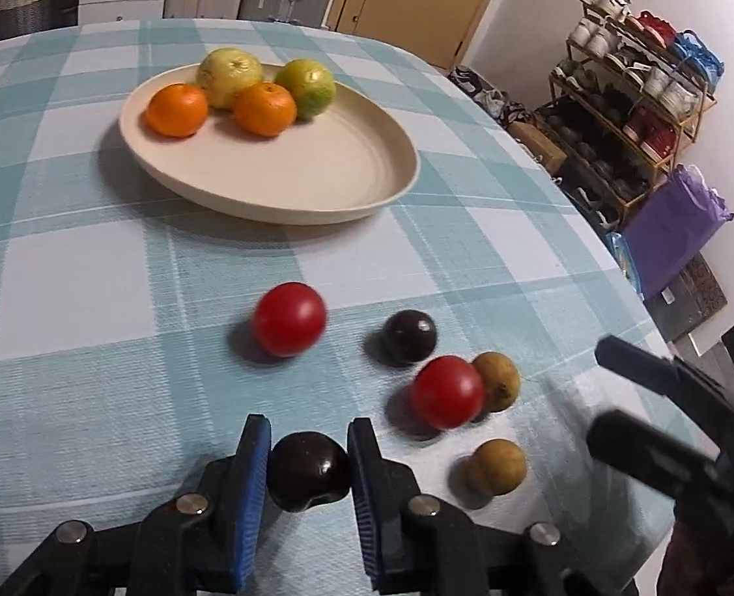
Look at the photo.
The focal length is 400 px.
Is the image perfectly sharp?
No, it looks slightly soft, and the dark gripper parts at the right edge are blurry.
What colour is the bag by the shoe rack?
Purple
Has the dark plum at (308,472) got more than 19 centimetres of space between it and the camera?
No
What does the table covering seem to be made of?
Woven fabric
